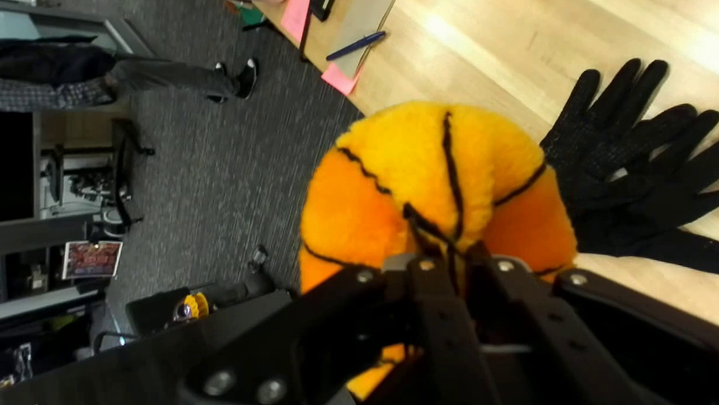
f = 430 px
line length the spot at (x=194, y=131) to the spot at (x=466, y=95) (feet) = 9
nearer of the spot at (x=234, y=173) and the spot at (x=466, y=95) = spot at (x=466, y=95)
viewer distance to the spot at (x=180, y=90) (feet) = 10
distance camera to the spot at (x=194, y=131) (feet) = 10
more distant: the spot at (x=274, y=302) or the spot at (x=318, y=197) = spot at (x=274, y=302)
the spot at (x=403, y=93) distance from viewpoint (feet) = 2
the spot at (x=234, y=173) → the spot at (x=403, y=93) length (feet) = 8
